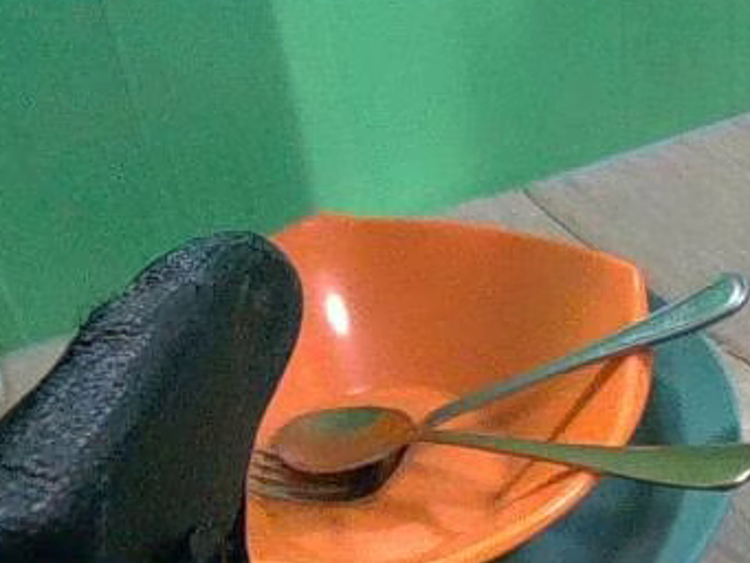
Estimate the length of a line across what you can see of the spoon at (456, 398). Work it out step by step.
True span ≈ 16.3 cm
Opposite edges: (281, 457), (742, 305)
Span in pixels = √((742 − 281)² + (457 − 305)²) = 485 px
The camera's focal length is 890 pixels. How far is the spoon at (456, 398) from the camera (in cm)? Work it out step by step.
Depth = focal length × true span / span in pixels = 890 × 16.3 / 485 = 29.9 cm
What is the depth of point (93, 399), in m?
0.065
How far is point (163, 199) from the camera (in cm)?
43.1
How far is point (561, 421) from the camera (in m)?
0.274
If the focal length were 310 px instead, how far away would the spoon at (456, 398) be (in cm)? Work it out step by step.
Depth = focal length × true span / span in pixels = 310 × 16.3 / 485 = 10.4 cm
